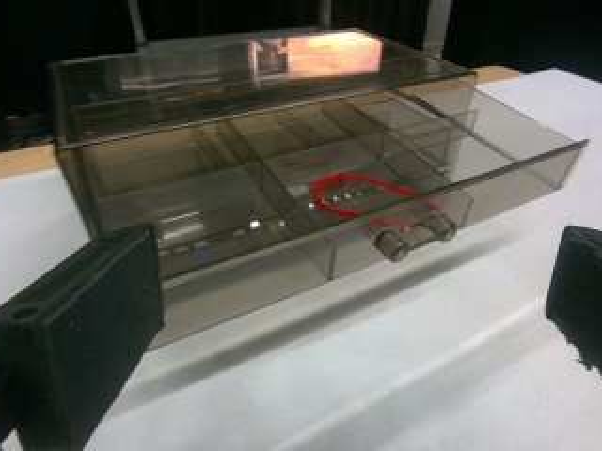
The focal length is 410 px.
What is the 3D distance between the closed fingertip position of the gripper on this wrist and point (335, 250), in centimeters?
3.8

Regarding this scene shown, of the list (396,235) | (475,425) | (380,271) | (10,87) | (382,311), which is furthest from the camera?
(10,87)

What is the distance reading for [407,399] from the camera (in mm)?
190

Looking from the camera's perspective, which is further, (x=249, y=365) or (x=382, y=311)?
(x=382, y=311)

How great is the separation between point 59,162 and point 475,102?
0.23 meters

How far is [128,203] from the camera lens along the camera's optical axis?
0.610ft

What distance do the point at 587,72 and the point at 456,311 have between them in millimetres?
1112

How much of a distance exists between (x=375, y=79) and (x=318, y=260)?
0.454ft

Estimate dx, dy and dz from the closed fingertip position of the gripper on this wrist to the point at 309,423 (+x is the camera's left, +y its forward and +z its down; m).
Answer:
(0.010, 0.068, 0.081)

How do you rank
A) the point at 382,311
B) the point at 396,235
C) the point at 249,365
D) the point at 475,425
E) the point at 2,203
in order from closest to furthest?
the point at 396,235, the point at 475,425, the point at 249,365, the point at 382,311, the point at 2,203

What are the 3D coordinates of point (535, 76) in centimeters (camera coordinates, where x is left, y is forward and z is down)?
(-33.0, 56.0, -21.1)

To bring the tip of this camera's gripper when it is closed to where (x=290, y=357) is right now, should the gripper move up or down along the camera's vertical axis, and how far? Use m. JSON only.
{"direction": "down", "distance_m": 0.060}

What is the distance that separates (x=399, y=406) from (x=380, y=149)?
0.14 meters

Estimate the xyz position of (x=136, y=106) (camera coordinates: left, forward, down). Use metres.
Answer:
(0.081, 0.204, -0.059)

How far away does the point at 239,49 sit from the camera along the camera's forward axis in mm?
286

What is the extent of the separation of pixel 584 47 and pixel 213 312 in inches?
49.71

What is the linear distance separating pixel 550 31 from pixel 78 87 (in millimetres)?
1299

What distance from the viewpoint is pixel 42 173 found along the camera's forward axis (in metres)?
0.35

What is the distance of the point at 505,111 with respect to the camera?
0.23 metres

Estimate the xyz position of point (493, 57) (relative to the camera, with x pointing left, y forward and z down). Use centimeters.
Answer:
(-63.7, 131.9, -55.6)

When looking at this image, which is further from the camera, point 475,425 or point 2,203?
point 2,203

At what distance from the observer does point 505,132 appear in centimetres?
23.3

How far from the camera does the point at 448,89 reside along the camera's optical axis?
0.25 m

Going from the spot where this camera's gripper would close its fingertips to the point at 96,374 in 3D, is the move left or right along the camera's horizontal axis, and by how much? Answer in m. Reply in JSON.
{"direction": "left", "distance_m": 0.046}

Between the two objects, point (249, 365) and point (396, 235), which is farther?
point (249, 365)

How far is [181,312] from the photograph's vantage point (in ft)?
0.43

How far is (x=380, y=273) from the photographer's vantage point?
0.836ft
